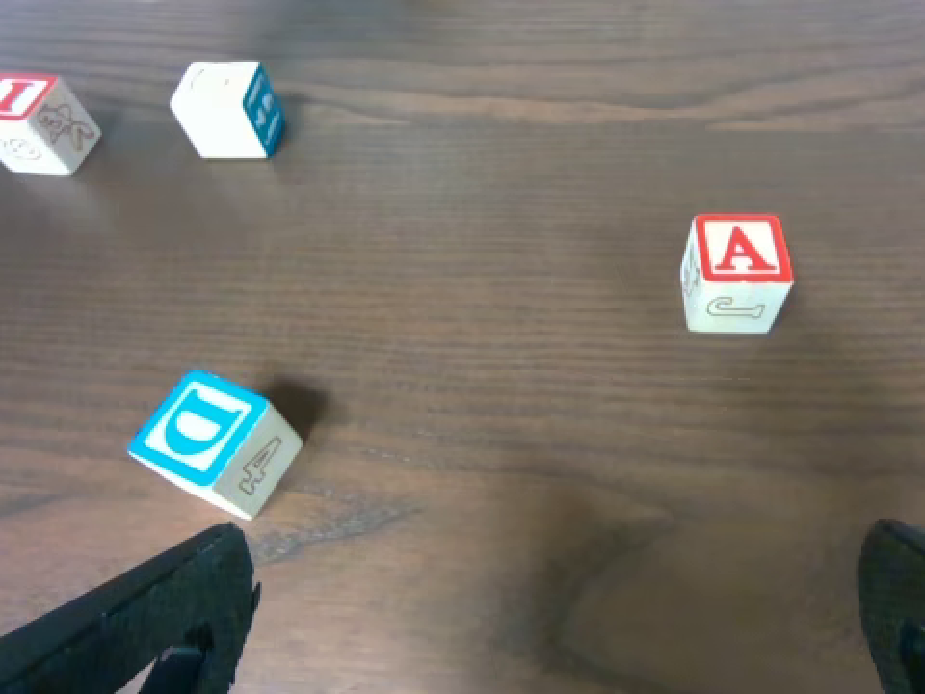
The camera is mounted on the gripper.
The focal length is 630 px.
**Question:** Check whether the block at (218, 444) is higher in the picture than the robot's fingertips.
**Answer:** Yes.

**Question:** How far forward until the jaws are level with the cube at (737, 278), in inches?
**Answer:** Roughly 4.8 in.

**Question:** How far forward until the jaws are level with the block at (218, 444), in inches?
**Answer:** Roughly 2.9 in.

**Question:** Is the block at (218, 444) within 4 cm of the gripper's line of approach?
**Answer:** No.

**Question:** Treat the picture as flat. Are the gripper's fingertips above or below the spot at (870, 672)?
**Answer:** Above.

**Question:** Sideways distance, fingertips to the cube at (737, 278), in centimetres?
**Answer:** Right 6.1 cm.

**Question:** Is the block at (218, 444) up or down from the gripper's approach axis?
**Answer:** Down.

